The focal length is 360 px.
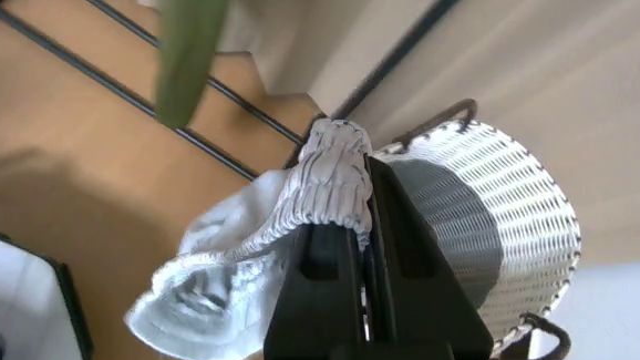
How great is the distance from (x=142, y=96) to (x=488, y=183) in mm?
747

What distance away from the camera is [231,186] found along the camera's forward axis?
2.679 feet

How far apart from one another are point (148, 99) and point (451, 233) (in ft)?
2.40

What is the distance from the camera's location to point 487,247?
719mm

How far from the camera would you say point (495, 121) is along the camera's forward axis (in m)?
0.71

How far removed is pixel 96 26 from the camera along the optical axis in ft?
2.62

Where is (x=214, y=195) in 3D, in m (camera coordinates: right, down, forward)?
(-0.231, 0.035, 0.797)

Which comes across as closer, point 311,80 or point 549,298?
point 549,298

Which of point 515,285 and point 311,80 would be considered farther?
point 311,80

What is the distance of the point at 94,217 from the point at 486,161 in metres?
0.75

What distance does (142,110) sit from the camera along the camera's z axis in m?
0.79

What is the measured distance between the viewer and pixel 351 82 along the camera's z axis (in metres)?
0.84

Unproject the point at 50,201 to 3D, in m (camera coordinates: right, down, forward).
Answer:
(-0.511, 0.040, 0.684)

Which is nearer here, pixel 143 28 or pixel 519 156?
pixel 519 156

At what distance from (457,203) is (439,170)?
102 millimetres

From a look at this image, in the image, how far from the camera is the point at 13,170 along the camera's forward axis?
26.59 inches

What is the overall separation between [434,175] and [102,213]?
658 mm

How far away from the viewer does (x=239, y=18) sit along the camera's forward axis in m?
0.85

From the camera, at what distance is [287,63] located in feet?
2.87

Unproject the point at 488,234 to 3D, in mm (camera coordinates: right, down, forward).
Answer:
(344, 111, 717)

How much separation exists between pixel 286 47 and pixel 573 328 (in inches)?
39.56
